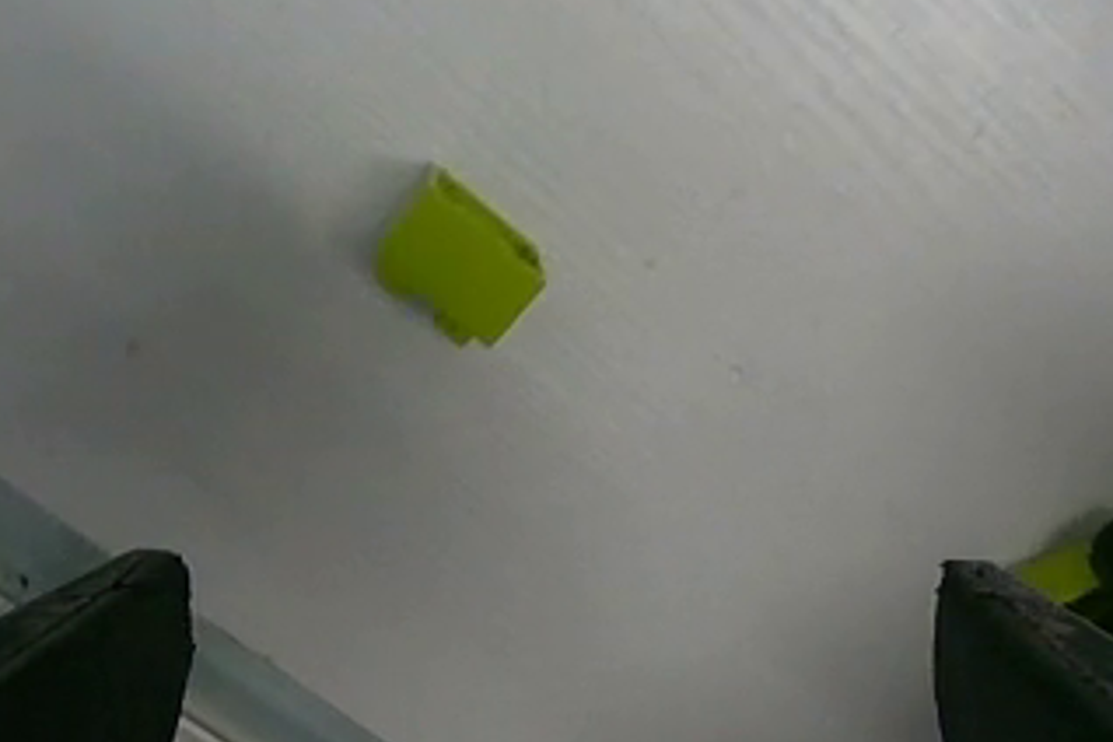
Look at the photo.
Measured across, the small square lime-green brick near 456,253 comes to 0.032m.
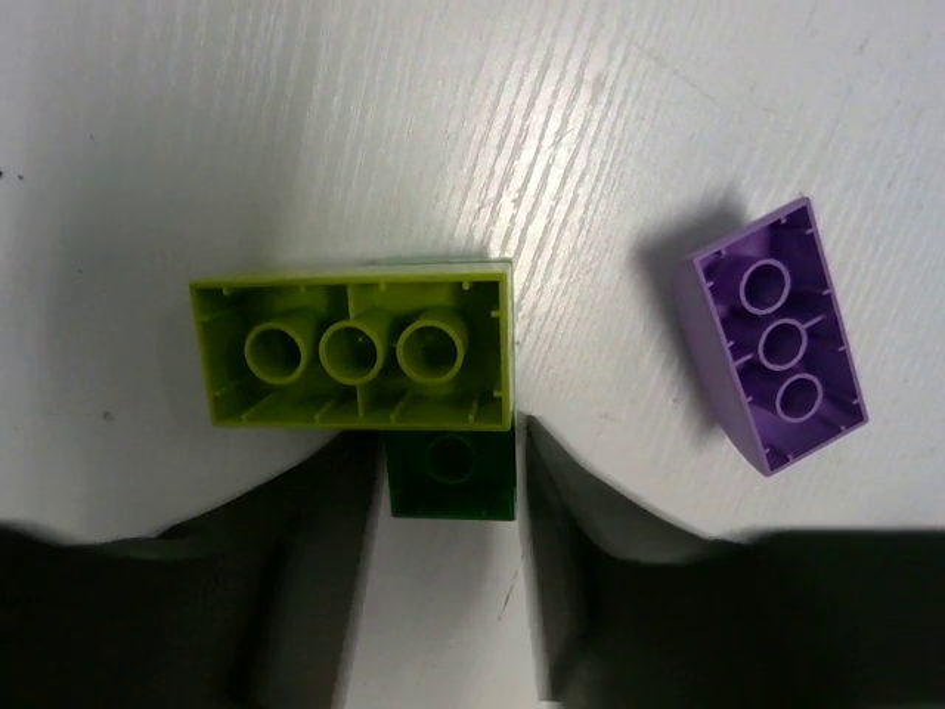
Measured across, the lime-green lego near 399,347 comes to 0.032m.
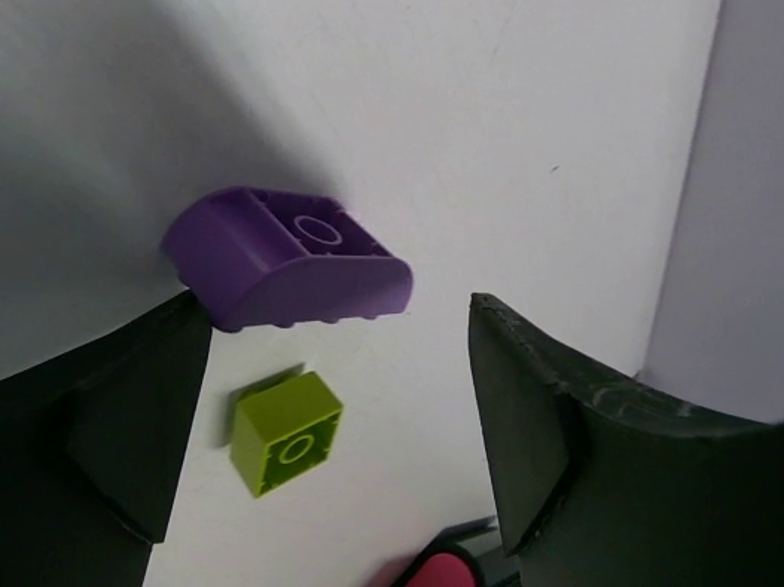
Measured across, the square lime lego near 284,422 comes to 0.042m.
